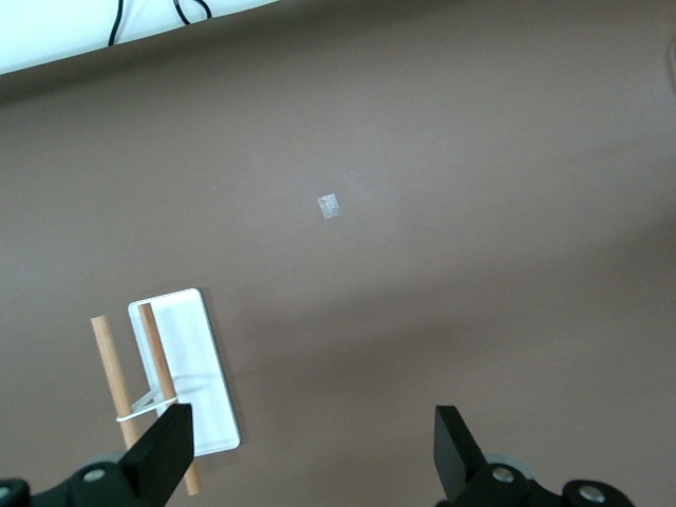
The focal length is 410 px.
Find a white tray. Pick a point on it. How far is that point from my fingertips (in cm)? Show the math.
Where the fingertips would meet: pixel (315, 412), depth ≈ 16.4 cm
White tray: pixel (180, 312), depth ≈ 57.8 cm
Ahead = object depth − fingertip depth = 57.8 − 16.4 = 41.4 cm
Right of the fingertips ≈ -21.8 cm
Down from the fingertips ≈ 1.4 cm
Total distance = √(ahead² + right² + down²) = √(41.4² + (-21.8)² + 1.4²) = 46.8 cm
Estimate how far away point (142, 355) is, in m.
0.588
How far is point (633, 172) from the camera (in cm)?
54.9
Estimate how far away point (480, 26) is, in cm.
54.0
